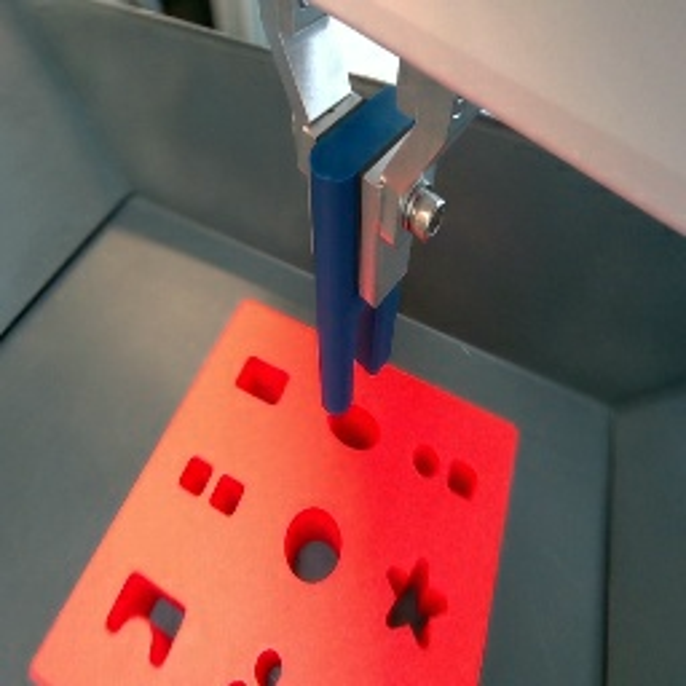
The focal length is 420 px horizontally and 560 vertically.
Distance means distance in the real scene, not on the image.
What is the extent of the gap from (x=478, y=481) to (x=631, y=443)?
0.15 meters

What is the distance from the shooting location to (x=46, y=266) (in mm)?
420

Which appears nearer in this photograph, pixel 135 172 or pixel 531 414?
pixel 531 414

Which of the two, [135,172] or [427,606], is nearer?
[427,606]

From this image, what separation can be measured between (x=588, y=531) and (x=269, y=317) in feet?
0.92

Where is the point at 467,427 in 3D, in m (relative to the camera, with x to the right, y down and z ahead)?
(0.096, 0.046, 0.302)

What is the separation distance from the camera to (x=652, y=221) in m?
0.29

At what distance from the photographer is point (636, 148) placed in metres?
0.06

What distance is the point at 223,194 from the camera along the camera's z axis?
1.412 feet

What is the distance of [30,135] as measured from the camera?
0.40 m

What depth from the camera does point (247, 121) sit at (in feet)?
1.23

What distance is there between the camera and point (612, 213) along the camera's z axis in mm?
300

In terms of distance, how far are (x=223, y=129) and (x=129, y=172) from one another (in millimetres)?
153

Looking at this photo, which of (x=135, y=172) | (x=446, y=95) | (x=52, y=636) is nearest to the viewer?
(x=446, y=95)

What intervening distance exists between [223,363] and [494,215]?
0.764 ft

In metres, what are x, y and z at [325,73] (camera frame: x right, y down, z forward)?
(-0.003, -0.060, 0.123)

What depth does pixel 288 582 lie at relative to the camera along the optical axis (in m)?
0.25

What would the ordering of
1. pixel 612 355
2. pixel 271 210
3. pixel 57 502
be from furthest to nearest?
pixel 271 210, pixel 612 355, pixel 57 502

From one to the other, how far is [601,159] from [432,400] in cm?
25.5

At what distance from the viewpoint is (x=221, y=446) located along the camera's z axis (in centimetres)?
29.2

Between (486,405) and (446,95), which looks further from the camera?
(486,405)

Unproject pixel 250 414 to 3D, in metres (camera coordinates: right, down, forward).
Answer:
(-0.061, 0.039, 0.303)

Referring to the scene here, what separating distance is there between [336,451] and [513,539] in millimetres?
146
